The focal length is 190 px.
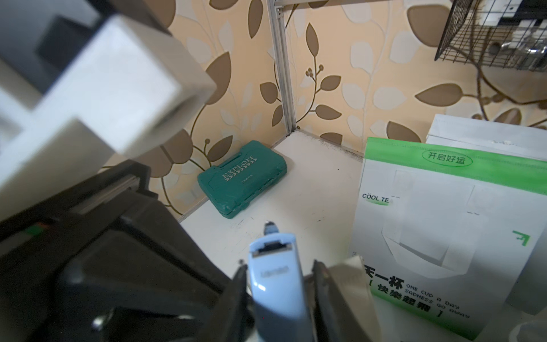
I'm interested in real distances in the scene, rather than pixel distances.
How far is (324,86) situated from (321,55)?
0.271 feet

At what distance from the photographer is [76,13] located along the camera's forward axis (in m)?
0.045

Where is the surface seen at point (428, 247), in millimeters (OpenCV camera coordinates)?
(222, 111, 284)

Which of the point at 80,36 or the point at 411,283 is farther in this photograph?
the point at 411,283

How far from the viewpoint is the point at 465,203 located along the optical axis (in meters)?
0.251

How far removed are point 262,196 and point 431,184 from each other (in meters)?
0.420

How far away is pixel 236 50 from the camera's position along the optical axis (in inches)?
22.63

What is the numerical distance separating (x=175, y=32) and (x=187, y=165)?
1.072 feet

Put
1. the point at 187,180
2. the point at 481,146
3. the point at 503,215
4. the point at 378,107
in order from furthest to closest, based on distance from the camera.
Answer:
the point at 187,180 → the point at 378,107 → the point at 481,146 → the point at 503,215

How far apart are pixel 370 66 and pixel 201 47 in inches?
17.24

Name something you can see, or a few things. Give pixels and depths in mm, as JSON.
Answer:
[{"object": "stapler", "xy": [278, 284], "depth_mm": 84}]

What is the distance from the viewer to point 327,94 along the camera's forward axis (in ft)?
1.995

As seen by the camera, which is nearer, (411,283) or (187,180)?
(411,283)

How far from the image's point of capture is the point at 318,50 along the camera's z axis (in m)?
0.564

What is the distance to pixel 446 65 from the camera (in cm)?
39.1

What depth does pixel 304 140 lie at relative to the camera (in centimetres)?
75.5

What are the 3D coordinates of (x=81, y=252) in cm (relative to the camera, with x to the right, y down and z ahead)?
(-7.5, 3.0, 7.3)

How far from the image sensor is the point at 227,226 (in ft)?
1.752
